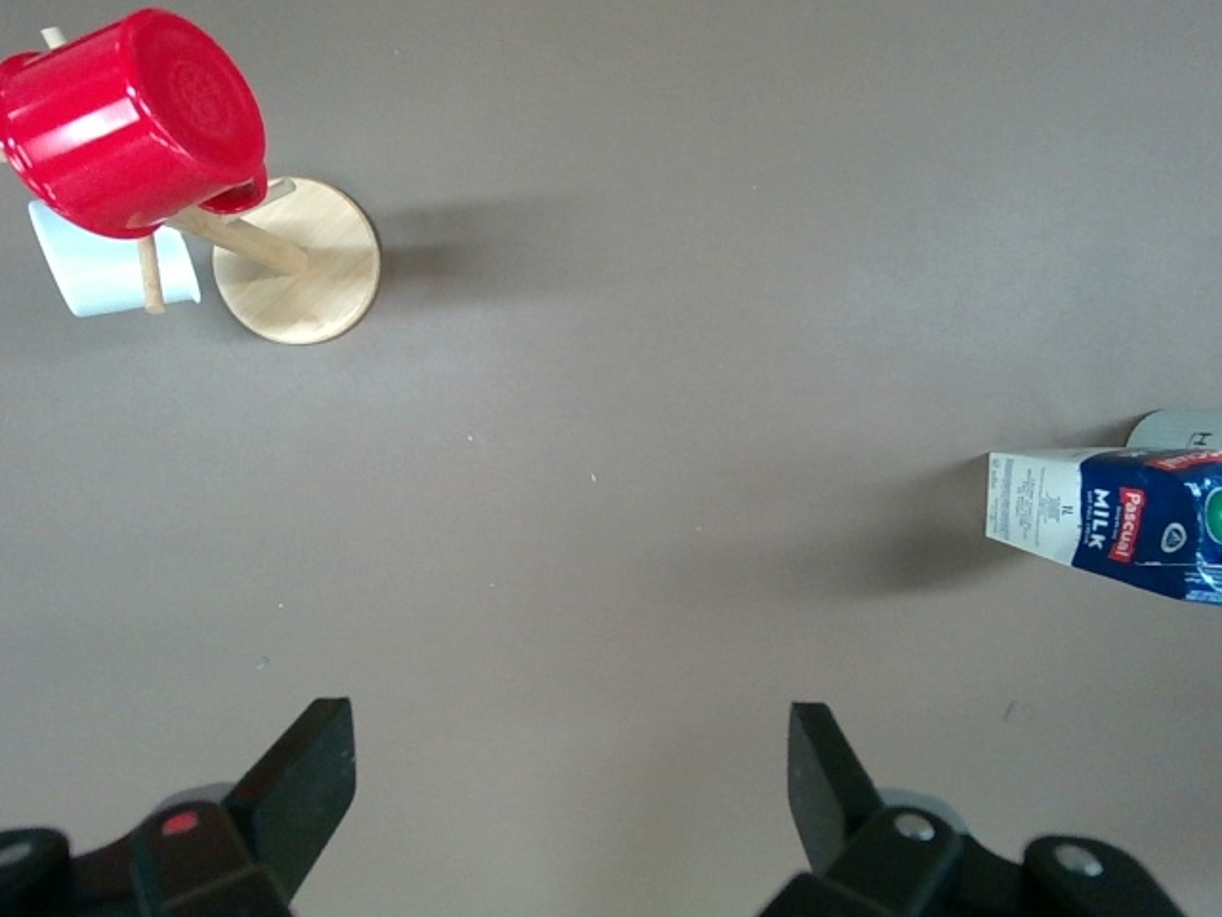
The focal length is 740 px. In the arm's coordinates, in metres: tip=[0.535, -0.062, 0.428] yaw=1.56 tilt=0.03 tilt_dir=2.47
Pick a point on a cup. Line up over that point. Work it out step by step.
Cup: at (96, 268)
Going straight down, the gripper lands at: (594, 511)
Gap right in the image ≈ -0.274 m
Gap up in the image ≈ 0.162 m
Image right, in the arm's axes = (cos(yaw), sin(yaw)) = (cos(1.56), sin(1.56)) = (0.011, 1.000)
Image up, in the arm's axes = (-sin(yaw), cos(yaw)) = (-1.000, 0.011)
Move = gap right · image right + gap up · image up = -0.274 · (0.011, 1.000) + 0.162 · (-1.000, 0.011) = (-0.165, -0.272) m
New position = tip + move = (0.535, -0.062) + (-0.165, -0.272) = (0.370, -0.334) m
Distance to move = √((-0.165)² + (-0.272)²) = 0.318 m
Already lined up (within 0.02 m)? 0.318 ≥ 0.02, so no
